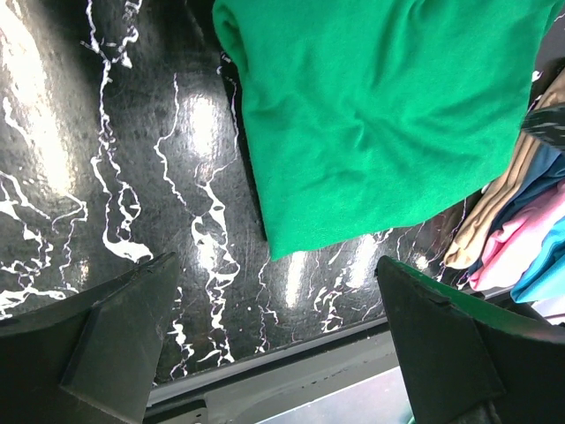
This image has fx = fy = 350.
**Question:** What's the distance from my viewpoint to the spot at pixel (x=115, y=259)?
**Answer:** The distance between the lens and the spot at pixel (x=115, y=259) is 226 millimeters.

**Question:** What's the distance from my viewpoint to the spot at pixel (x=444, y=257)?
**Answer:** The distance between the lens and the spot at pixel (x=444, y=257) is 407 millimeters.

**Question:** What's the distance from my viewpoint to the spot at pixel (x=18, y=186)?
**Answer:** The distance between the lens and the spot at pixel (x=18, y=186) is 176 millimeters.

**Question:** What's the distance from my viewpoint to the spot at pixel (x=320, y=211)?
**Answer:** The distance between the lens and the spot at pixel (x=320, y=211) is 229 millimeters.

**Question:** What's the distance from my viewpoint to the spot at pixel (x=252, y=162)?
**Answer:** The distance between the lens and the spot at pixel (x=252, y=162) is 201 millimeters.

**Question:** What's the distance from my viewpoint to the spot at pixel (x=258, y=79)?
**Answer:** The distance between the lens and the spot at pixel (x=258, y=79) is 161 millimeters.

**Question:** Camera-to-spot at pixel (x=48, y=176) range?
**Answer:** The spot at pixel (x=48, y=176) has a depth from the camera of 179 millimeters.

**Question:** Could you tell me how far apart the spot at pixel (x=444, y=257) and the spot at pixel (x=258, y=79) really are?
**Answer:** The real-world distance between the spot at pixel (x=444, y=257) and the spot at pixel (x=258, y=79) is approximately 339 millimeters.

